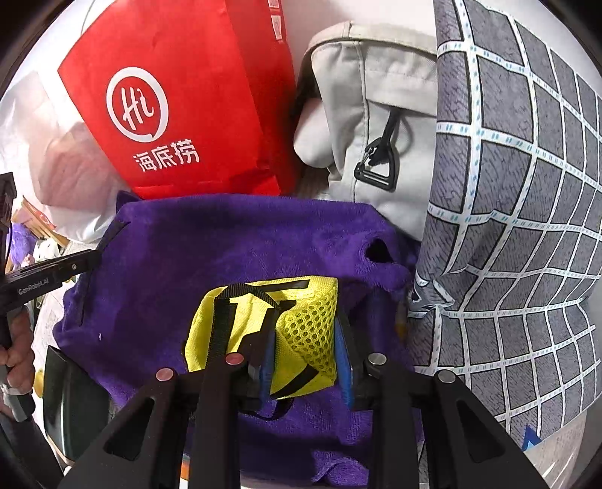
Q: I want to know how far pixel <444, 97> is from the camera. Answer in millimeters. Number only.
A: 75
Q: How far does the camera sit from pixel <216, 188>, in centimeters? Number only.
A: 21.5
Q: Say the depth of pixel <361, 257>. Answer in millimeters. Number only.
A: 145
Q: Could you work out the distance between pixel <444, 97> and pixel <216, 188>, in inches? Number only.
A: 8.2
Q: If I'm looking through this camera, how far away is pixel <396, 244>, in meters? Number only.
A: 0.151
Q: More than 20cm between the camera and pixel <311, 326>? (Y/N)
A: N
